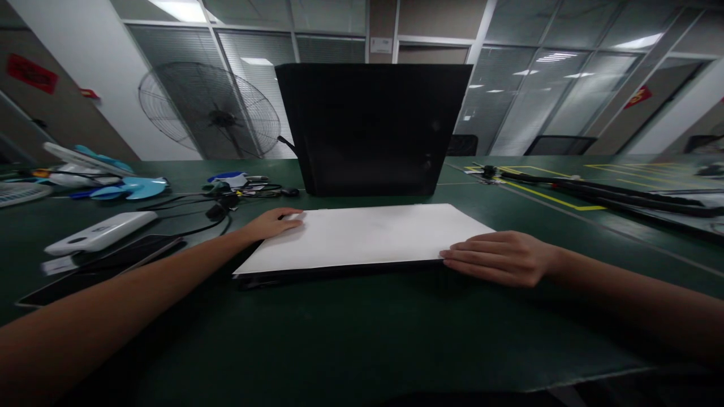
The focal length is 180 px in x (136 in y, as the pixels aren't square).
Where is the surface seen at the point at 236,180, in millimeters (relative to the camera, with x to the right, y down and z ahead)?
(-479, -107, 654)

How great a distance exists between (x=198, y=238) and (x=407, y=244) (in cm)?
44.4

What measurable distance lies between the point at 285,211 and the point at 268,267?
7.63 inches

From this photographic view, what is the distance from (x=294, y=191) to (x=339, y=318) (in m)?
0.482

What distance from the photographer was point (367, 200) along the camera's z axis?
59.9 centimetres

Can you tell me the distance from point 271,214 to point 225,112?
1724 mm

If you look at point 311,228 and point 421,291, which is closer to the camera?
point 421,291

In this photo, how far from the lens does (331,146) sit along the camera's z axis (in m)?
0.462

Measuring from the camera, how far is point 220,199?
1.787ft

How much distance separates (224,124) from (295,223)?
5.628 ft

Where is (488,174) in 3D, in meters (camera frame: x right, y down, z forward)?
(0.557, -0.172, 0.806)

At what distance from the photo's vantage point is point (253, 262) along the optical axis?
0.884 ft

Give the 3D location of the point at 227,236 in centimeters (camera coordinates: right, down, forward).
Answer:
(-24.0, 7.8, 30.6)

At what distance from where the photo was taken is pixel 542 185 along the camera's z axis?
0.718 metres

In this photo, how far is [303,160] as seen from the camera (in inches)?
19.82

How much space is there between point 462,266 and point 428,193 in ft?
1.342

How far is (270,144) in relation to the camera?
111.91 inches

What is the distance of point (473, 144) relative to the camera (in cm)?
200.1

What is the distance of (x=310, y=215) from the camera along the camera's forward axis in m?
0.445
